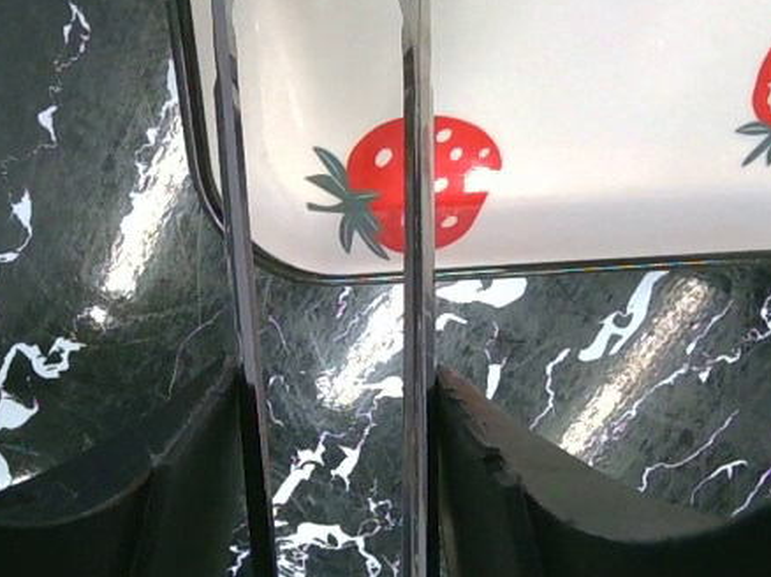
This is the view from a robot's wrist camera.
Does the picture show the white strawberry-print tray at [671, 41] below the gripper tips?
no
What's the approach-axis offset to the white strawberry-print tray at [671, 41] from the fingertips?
0.117 metres
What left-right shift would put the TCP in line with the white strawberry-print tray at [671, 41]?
0.103 metres right
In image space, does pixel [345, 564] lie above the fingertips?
no
